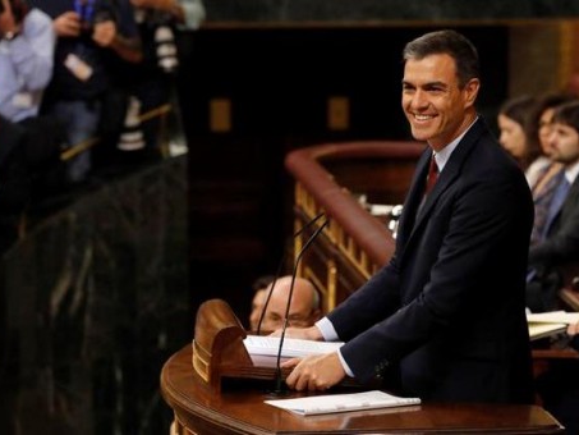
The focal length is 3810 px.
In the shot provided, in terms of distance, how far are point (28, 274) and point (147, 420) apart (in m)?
1.11

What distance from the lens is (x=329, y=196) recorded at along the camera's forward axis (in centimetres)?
1449

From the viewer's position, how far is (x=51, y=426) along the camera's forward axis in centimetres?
1642

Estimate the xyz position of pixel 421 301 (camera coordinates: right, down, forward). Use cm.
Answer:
(26, 16, 746)

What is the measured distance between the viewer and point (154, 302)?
1744cm

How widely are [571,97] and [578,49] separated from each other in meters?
7.23

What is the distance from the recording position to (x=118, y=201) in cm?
1710

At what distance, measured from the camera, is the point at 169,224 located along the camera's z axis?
17.7m

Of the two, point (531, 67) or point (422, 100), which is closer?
point (422, 100)

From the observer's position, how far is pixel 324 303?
14812mm

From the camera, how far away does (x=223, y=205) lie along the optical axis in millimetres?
24161

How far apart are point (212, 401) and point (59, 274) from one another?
939 centimetres

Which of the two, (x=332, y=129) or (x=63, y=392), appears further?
(x=332, y=129)

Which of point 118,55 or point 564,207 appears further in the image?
point 118,55

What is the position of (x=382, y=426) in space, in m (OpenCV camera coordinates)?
(0.17, 0.38, 6.97)

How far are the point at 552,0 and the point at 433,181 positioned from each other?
13.3 metres

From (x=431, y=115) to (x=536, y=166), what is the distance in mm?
7318

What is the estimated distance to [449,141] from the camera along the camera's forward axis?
7.66m

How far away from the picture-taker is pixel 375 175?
58.5 feet

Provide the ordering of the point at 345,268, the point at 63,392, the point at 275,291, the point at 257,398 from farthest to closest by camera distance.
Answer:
the point at 63,392
the point at 345,268
the point at 275,291
the point at 257,398

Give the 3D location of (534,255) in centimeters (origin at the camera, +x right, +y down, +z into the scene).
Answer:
(88, 13, 1359)

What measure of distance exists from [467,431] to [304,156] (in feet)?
33.4

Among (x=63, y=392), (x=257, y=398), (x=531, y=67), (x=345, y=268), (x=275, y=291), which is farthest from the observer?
(x=531, y=67)
